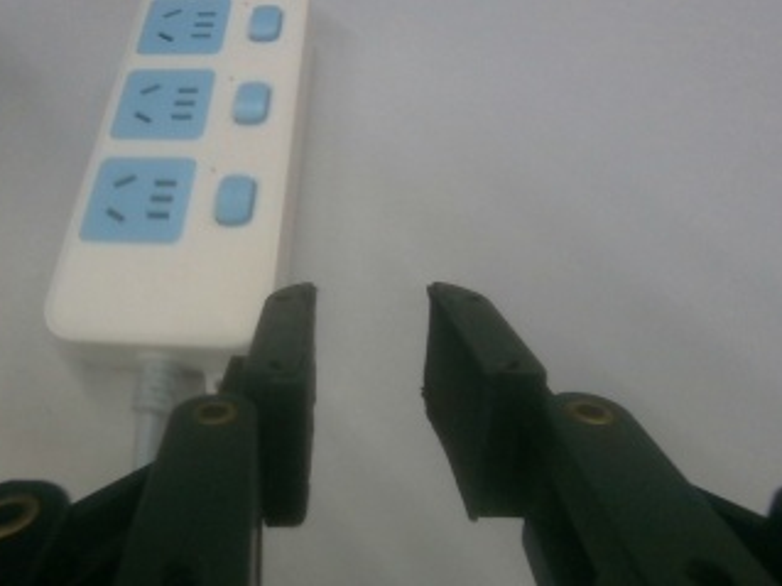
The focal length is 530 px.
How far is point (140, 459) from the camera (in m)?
0.153
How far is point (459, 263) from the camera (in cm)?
19.2
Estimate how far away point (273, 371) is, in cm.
7.7
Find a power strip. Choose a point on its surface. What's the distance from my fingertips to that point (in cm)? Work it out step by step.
Where the fingertips would meet: at (366, 332), depth ≈ 11.2 cm
Power strip: at (172, 261), depth ≈ 16.5 cm
Forward = object depth - fingertip depth = 16.5 - 11.2 = 5.3 cm
Right of the fingertips ≈ -5.6 cm
Down from the fingertips ≈ -1.8 cm
Total distance = √(forward² + right² + down²) = √(5.3² + (-5.6)² + (-1.8)²) = 7.9 cm
